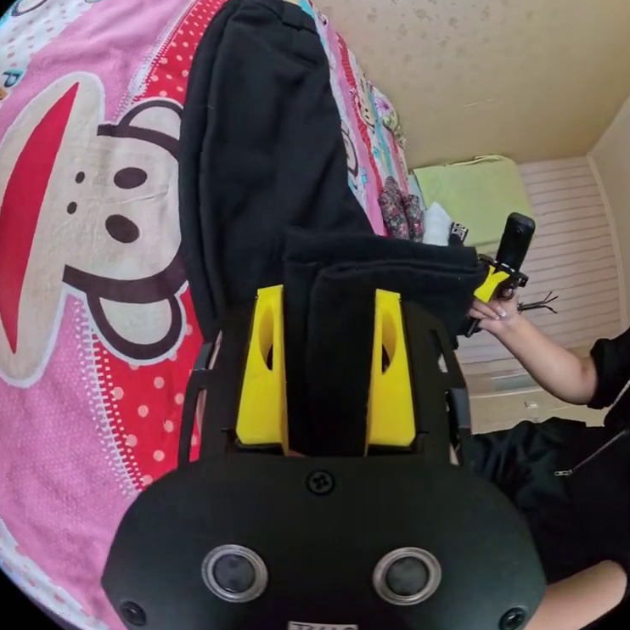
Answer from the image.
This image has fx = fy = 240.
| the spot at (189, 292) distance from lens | 198 mm |
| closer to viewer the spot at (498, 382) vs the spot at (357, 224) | The spot at (357, 224) |
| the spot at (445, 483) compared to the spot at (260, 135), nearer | The spot at (445, 483) |
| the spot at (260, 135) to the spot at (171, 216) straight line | 154 mm |
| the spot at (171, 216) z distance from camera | 184 mm |
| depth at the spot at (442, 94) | 1253 mm |
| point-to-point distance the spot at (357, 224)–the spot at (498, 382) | 3398 mm |
